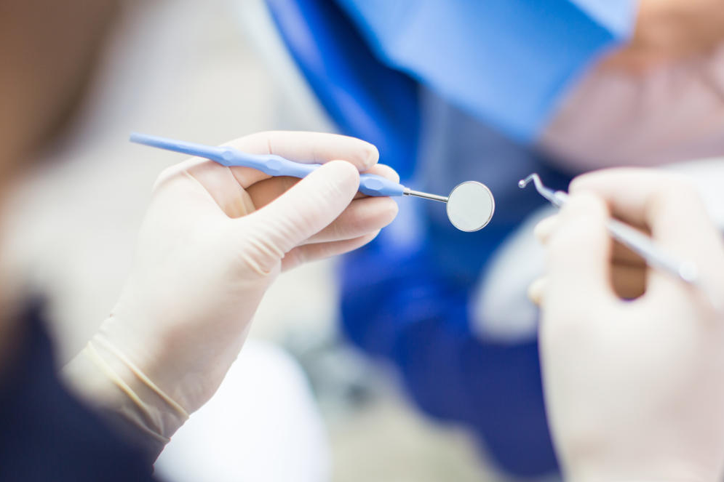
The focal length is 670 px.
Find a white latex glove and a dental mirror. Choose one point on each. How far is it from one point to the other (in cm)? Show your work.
White latex glove: at (219, 270), depth: about 29.2 cm
Dental mirror: at (465, 205), depth: about 30.1 cm
Gap in the image plane: about 11.1 cm
Depth gap = 30.1 - 29.2 = 0.9 cm
Straight-line distance = sqrt(gap in the image plane^2 + depth gap^2) = sqrt(11.1^2 + 0.9^2) = 11.1 cm
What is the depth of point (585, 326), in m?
0.267
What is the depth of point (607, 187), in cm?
30.3
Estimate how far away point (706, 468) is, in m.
0.265
